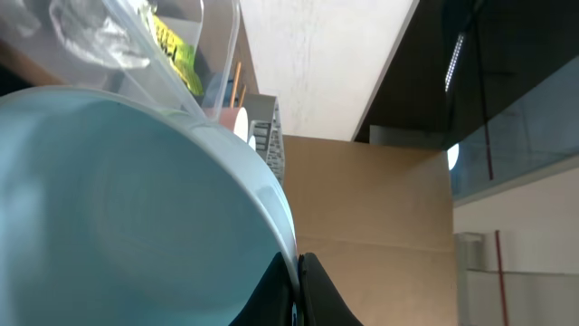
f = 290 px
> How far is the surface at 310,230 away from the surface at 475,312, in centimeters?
Roughly 221.9 cm
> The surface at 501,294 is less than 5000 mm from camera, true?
Yep
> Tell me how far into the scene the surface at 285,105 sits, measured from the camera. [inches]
Roughly 40.0 in
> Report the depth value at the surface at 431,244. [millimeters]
Roughly 1120 mm
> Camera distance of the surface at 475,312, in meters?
Roughly 2.452 m
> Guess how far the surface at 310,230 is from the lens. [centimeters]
Roughly 113.1 cm
